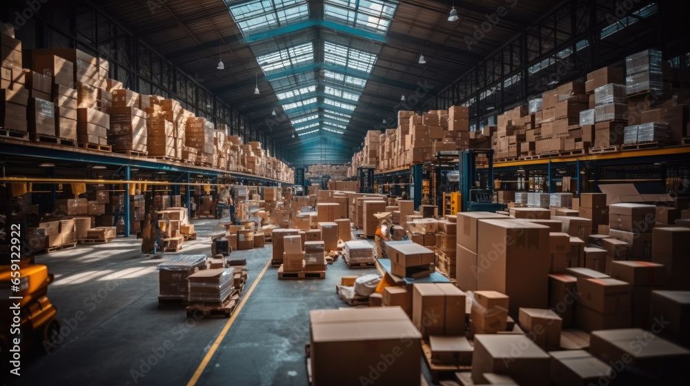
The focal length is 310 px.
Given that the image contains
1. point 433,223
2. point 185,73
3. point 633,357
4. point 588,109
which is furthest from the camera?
point 185,73

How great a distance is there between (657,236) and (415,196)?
9464mm

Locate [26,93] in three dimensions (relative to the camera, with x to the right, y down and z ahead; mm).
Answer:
(-6285, -1968, 6129)

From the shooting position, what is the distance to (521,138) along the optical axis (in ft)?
34.9

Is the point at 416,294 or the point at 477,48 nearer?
the point at 416,294

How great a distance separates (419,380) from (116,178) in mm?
16573

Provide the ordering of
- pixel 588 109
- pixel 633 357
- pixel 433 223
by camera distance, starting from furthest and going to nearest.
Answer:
pixel 588 109
pixel 433 223
pixel 633 357

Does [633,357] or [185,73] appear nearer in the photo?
[633,357]

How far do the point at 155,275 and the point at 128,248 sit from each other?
346 centimetres

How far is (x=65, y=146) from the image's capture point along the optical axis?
7160 millimetres

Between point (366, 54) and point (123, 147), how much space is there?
13441mm

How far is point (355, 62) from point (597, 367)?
19631 millimetres

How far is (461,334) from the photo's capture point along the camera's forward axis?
328cm

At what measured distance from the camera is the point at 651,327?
271 centimetres

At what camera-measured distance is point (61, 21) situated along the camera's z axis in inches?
410

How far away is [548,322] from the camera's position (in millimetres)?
3027

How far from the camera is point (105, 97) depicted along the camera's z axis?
27.9 feet

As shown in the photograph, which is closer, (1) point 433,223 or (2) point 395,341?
(2) point 395,341

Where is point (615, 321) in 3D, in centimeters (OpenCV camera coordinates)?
(270, 129, 311)

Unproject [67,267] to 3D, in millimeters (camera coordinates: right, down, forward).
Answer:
(-6313, 1686, 7059)

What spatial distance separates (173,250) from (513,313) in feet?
28.4

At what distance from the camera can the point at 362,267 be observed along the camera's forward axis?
281 inches

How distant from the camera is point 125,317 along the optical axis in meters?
4.51
